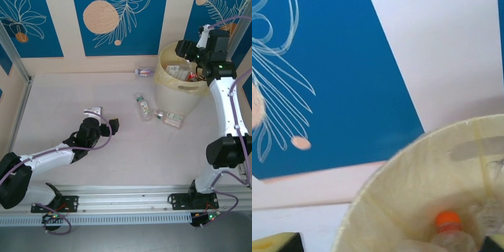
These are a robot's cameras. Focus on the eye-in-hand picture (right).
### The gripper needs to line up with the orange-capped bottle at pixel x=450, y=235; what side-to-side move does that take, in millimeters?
67 mm right

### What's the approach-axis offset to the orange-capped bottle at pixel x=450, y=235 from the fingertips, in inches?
5.9 in

